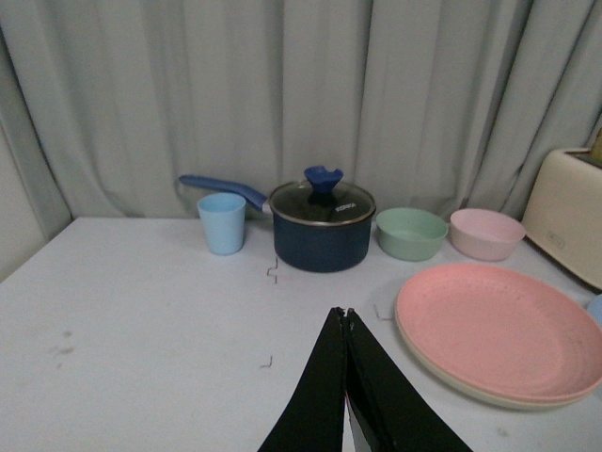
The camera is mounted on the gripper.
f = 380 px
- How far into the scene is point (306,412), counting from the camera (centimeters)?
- 6.4 centimeters
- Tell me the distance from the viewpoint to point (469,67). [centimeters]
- 57.7 centimeters
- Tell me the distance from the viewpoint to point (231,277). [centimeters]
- 56.7 centimeters
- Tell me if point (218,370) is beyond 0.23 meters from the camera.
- yes
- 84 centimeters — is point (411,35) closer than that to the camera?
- yes
